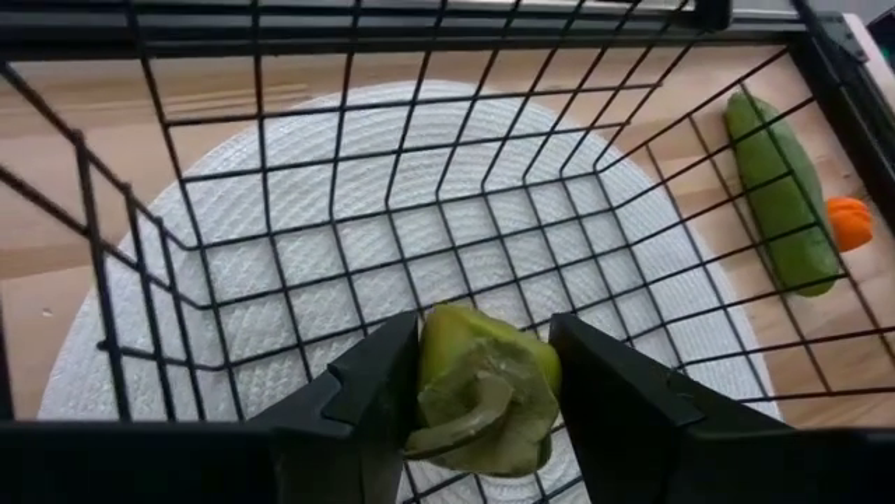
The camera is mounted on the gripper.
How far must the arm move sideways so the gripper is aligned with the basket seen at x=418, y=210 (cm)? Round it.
left: 3
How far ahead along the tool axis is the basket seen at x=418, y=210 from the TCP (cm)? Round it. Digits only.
13
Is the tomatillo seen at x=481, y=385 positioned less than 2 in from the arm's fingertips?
Yes.
